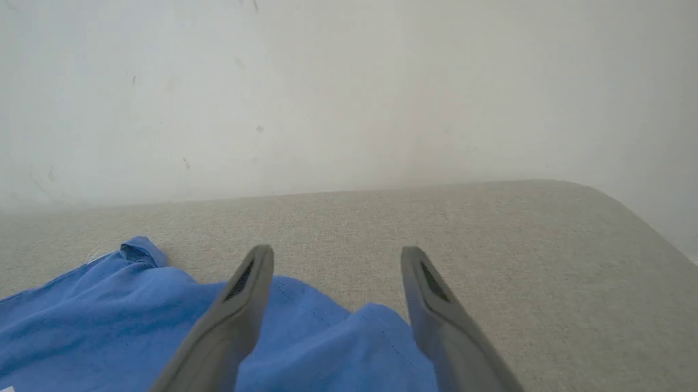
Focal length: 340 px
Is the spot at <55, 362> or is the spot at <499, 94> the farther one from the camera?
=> the spot at <499, 94>
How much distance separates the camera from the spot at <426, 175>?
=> around 20.7 inches
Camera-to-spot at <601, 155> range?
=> around 20.1 inches
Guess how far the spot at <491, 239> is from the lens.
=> around 12.4 inches
